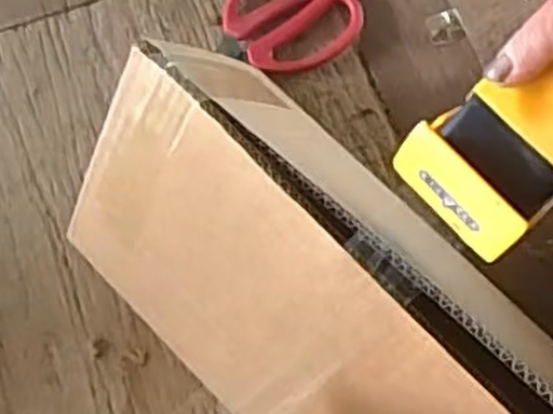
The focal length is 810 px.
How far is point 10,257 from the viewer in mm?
577

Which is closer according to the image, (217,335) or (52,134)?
(217,335)

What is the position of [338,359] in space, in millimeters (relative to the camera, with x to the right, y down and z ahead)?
(33, 82, 437)

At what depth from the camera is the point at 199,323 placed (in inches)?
20.25

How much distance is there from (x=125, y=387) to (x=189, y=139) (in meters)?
0.20

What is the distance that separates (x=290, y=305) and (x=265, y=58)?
0.24 meters

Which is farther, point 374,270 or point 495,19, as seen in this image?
point 495,19

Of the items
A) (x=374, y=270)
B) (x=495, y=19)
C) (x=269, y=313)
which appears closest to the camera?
(x=374, y=270)

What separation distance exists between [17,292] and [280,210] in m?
0.24

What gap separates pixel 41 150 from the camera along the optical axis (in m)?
0.60

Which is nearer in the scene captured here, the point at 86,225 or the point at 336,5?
the point at 86,225

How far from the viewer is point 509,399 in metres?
0.39

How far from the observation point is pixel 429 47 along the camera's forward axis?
0.64 metres

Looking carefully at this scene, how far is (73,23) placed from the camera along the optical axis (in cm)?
63.2

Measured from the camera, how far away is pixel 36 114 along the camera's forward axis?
607 millimetres

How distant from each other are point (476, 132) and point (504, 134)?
12 mm

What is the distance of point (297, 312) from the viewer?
0.45m

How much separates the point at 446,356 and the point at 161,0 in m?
0.38

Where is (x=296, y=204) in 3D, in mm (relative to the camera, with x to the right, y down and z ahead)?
(10, -1, 414)

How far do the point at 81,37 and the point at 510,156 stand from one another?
388mm

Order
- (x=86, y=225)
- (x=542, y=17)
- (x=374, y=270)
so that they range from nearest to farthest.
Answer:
1. (x=542, y=17)
2. (x=374, y=270)
3. (x=86, y=225)

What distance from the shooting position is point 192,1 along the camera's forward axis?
0.64 m

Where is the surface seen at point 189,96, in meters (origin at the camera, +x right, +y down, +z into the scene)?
(-0.047, -0.059, 0.431)
